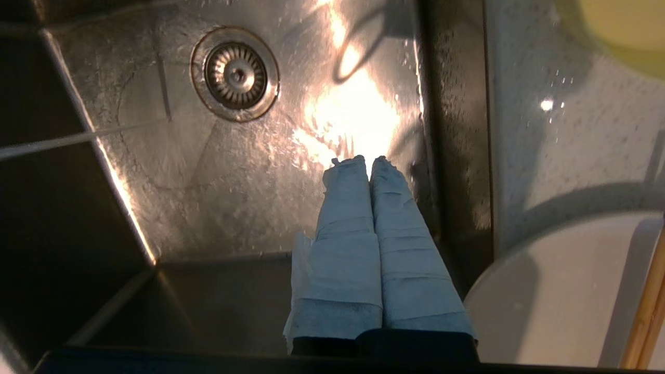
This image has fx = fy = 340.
Prompt: I need to know which of the point at (18,347) and the point at (185,215) is farther from the camera. Answer in a sentence.
Response: Of the point at (18,347) and the point at (185,215), the more distant from the viewpoint is the point at (185,215).

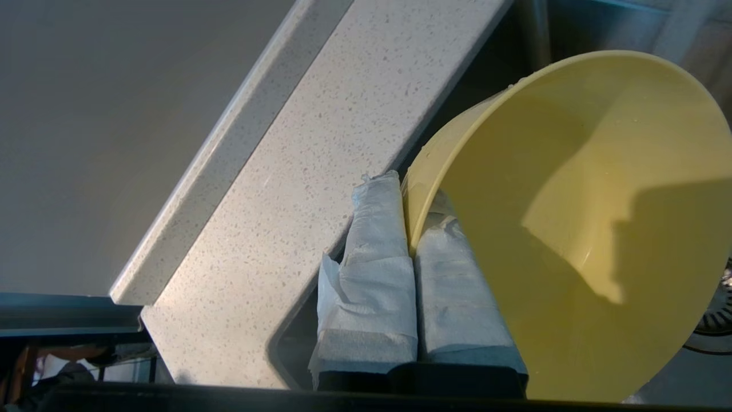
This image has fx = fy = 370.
Prompt: I need to know which of the point at (150,301) and the point at (394,134) is farther from the camera. Answer in a sentence.
Response: Of the point at (150,301) and the point at (394,134), the more distant from the viewpoint is the point at (150,301).

